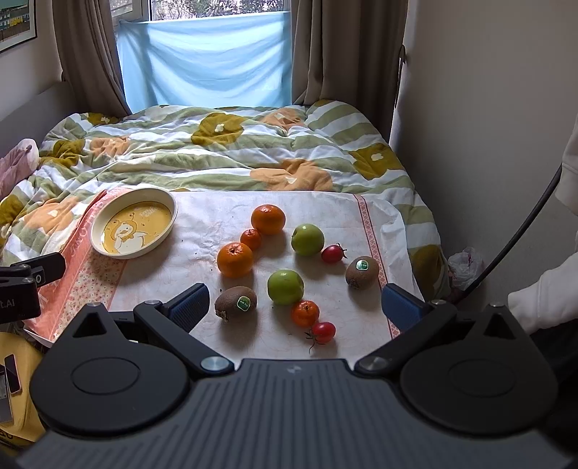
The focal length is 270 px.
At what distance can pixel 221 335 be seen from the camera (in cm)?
34.6

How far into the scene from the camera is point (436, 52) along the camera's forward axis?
0.90 metres

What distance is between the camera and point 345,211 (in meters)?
0.55

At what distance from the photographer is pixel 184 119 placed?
47.80 inches

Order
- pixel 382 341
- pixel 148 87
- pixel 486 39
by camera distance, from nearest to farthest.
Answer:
pixel 382 341
pixel 486 39
pixel 148 87

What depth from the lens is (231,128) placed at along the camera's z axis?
1096 mm

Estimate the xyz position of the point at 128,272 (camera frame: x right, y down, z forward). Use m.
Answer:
(-0.291, 0.091, 0.408)

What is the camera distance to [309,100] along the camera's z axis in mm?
1361

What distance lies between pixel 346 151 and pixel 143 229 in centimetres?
85.7

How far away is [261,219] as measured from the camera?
1.527 feet

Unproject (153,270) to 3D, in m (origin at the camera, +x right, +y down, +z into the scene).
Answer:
(-0.240, 0.085, 0.418)

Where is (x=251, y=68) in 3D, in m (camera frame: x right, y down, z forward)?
(-0.253, -0.942, 1.452)

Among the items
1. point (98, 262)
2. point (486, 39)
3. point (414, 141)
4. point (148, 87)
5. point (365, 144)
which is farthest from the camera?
point (148, 87)

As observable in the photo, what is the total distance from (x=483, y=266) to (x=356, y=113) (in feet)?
2.88

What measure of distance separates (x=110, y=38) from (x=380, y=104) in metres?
1.73

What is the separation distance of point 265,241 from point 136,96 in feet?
5.46

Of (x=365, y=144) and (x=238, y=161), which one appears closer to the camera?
(x=238, y=161)

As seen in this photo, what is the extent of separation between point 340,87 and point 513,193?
1.01m

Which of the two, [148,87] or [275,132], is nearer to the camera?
[275,132]

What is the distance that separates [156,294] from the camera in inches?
15.09

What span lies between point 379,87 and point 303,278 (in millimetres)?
1362

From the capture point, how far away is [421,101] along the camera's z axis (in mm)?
1112

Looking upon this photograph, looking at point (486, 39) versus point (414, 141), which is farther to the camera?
point (414, 141)
